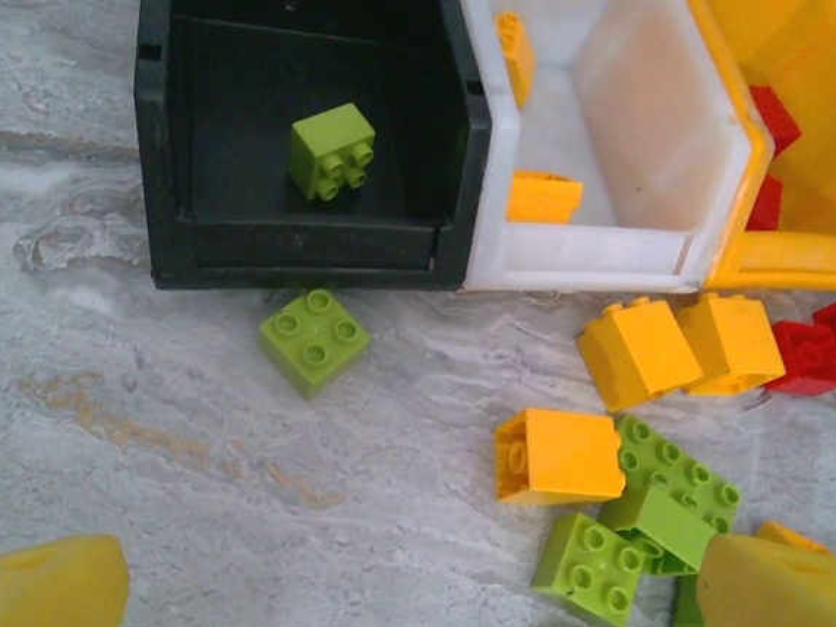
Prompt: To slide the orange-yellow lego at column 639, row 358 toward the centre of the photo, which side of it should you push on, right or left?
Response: right

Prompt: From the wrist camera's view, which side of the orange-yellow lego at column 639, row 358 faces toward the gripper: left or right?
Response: left

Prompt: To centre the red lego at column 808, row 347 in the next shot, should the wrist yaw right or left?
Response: right

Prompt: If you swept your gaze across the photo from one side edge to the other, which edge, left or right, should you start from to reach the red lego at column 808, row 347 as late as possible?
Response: left

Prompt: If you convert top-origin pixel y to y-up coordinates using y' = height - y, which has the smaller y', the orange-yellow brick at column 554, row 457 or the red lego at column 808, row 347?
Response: the orange-yellow brick

